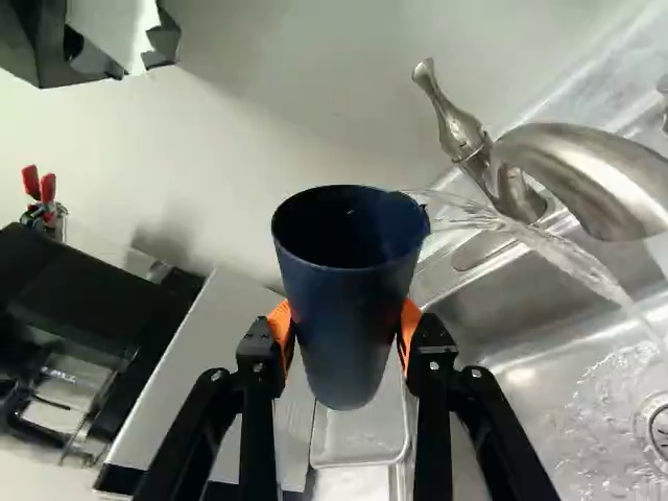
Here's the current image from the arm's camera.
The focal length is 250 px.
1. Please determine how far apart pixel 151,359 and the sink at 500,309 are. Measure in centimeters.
The distance is about 58.4 centimetres.
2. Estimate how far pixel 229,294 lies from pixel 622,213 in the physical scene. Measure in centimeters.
Roughly 55.5 centimetres in a straight line.
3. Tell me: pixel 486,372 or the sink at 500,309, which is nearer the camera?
Pixel 486,372.
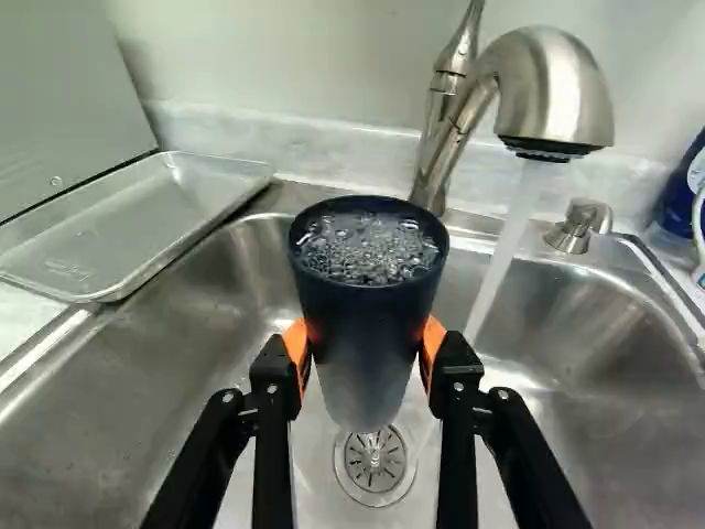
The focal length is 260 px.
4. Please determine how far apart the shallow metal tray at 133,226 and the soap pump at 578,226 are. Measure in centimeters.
The distance is about 58.5 centimetres.
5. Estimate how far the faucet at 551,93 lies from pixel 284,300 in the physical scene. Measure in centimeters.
Roughly 42.9 centimetres in a straight line.
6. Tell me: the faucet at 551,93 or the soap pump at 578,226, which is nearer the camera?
The faucet.
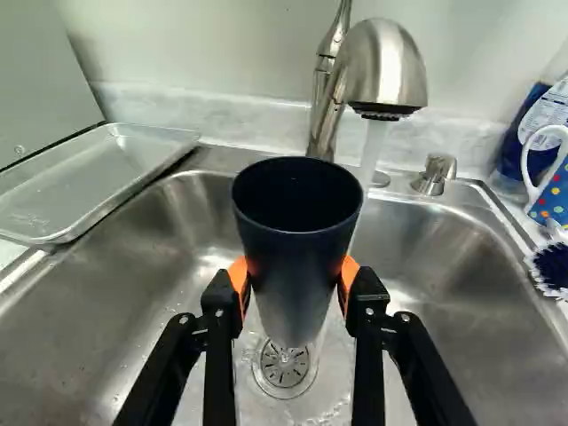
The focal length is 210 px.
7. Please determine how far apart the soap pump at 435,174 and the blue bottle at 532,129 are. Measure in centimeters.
The distance is about 16.1 centimetres.
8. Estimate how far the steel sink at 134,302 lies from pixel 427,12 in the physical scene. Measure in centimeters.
Roughly 63.9 centimetres in a straight line.
